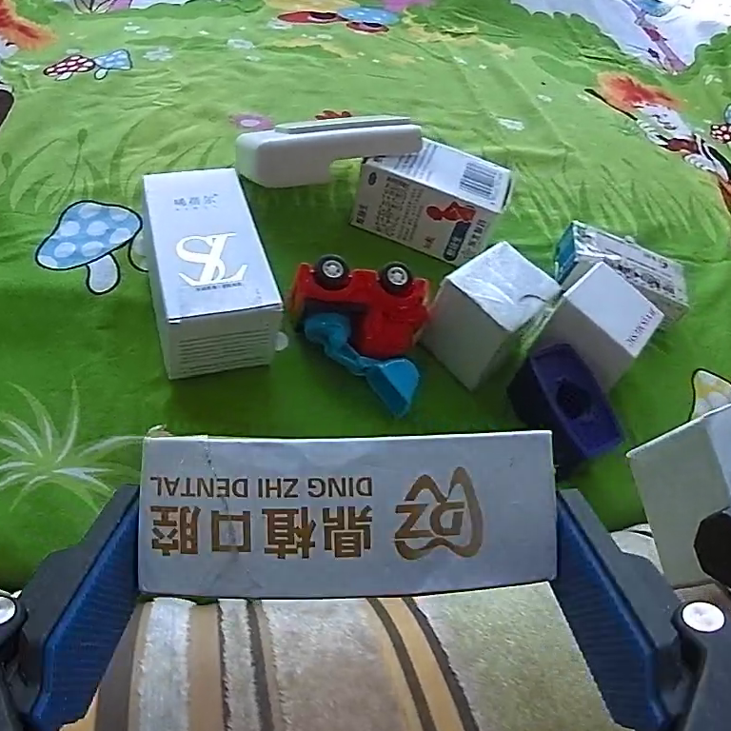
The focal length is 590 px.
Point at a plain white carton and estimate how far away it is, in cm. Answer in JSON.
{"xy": [491, 310], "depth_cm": 21.5}
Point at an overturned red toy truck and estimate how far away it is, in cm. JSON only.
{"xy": [358, 301], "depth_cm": 22.4}
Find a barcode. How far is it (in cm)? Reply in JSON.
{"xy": [485, 185], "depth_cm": 26.8}
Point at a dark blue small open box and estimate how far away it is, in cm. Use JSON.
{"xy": [567, 405], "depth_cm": 22.6}
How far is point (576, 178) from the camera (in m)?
0.36
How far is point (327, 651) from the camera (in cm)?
13.6
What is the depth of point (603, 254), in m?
0.28
